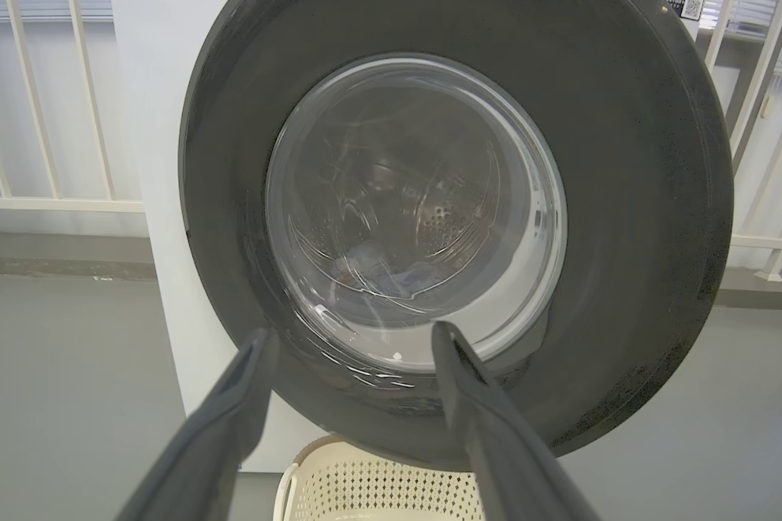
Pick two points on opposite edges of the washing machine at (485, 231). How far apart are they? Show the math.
Real size ≈ 52.7 cm
Endpoints: (150, 231), (729, 231)
Size in the image = 729 - 150 = 579 px
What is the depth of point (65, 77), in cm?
100.1
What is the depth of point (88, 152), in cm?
107.8
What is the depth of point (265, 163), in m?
0.413
